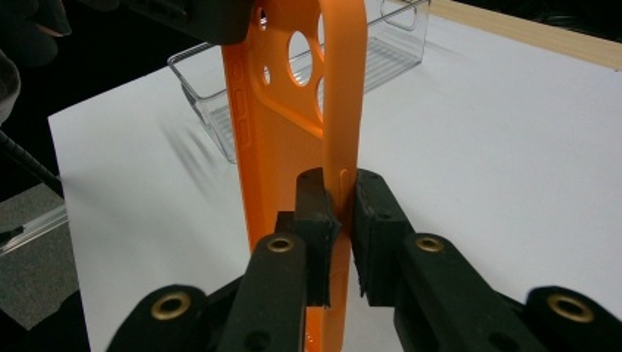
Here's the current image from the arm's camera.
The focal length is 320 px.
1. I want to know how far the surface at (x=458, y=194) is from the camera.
It's about 24.1 centimeters away.
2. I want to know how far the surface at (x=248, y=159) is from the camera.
It's about 14.4 centimeters away.
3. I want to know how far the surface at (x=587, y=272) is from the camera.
It's about 19.1 centimeters away.
